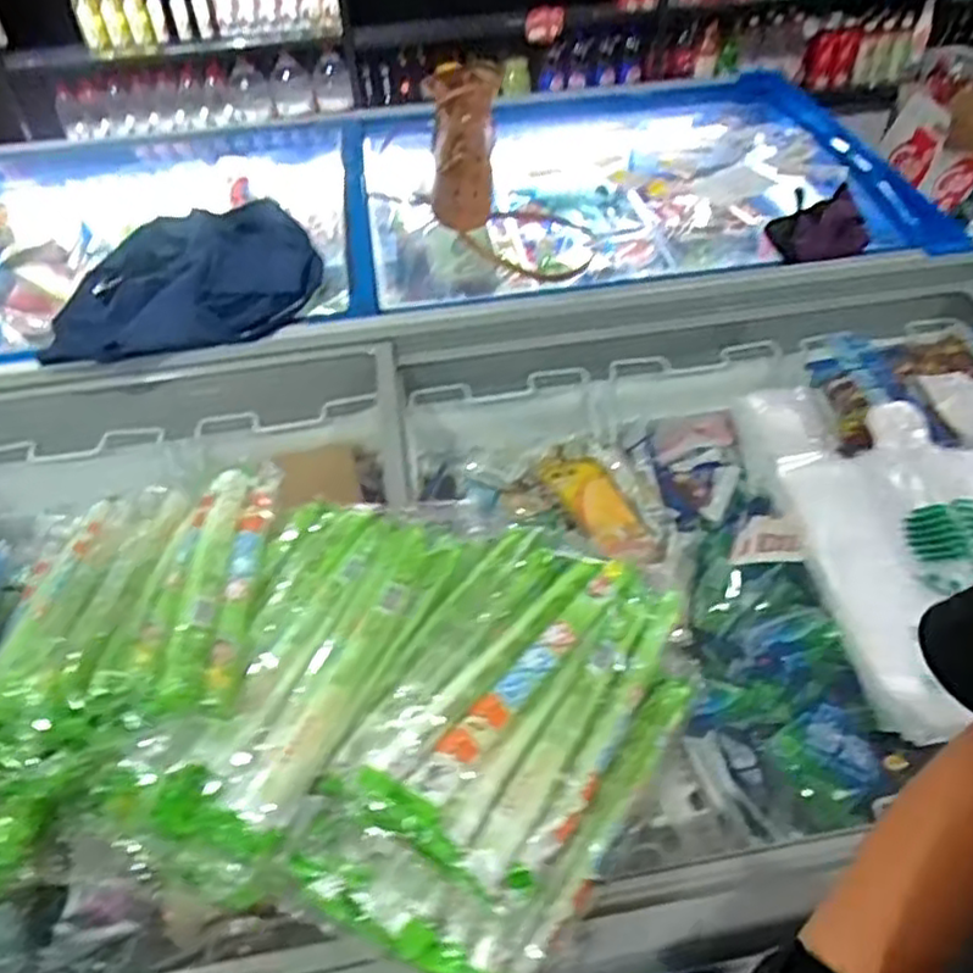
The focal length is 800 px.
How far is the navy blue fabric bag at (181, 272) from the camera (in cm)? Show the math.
Edge pixels: (53, 319), (324, 272)
Real span ~ 40.2 cm
Apparent span = sqrt((324 - 53)**2 + (319 - 272)**2) = 275 px
Depth = focal length * real span / apparent span = 800 * 40.2 / 275 = 116.9 cm
